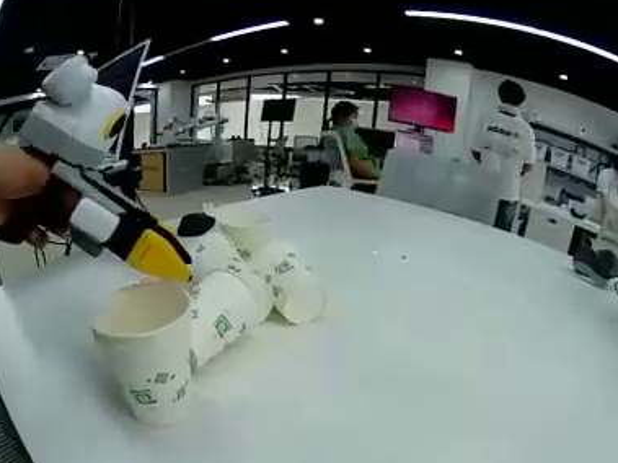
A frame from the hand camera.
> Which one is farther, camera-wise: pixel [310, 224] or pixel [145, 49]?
pixel [310, 224]
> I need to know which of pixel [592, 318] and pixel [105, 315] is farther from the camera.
pixel [592, 318]
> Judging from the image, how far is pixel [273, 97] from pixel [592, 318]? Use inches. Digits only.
223.7
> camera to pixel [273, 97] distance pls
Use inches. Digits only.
215.5
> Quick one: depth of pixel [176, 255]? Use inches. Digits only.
9.2
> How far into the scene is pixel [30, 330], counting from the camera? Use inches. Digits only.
11.8
